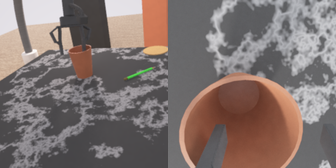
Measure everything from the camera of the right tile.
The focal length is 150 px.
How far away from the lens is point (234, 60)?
8.17 inches

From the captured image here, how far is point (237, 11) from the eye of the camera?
19.5cm

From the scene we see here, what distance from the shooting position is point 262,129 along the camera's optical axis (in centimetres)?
17.2

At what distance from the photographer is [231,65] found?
208 millimetres

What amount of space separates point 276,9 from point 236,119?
15.3 centimetres

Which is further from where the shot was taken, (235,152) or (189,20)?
(189,20)

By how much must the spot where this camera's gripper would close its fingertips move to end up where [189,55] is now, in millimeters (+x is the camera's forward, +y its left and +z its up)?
(70, 97, 78)

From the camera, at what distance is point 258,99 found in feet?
0.718

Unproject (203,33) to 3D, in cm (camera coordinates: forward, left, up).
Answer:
(19.6, 6.0, 6.2)

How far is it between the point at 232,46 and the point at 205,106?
9.0 centimetres

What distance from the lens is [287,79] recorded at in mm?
222

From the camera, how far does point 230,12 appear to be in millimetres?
195

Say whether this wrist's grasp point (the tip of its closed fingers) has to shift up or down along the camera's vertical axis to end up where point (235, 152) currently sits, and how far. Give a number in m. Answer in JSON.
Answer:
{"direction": "down", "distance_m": 0.024}

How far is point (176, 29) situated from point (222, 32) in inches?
2.09

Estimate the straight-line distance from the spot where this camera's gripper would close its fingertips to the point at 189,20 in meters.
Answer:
0.163

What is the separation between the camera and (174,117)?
0.214 metres

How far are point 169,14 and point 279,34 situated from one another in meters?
0.137

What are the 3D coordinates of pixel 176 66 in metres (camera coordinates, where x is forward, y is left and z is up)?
(0.201, 0.094, 0.022)

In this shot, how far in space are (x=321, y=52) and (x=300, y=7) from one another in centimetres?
6.9

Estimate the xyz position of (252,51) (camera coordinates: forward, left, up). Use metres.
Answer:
(0.208, 0.000, 0.043)

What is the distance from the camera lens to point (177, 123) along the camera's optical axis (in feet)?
0.709

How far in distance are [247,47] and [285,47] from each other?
5.3 cm
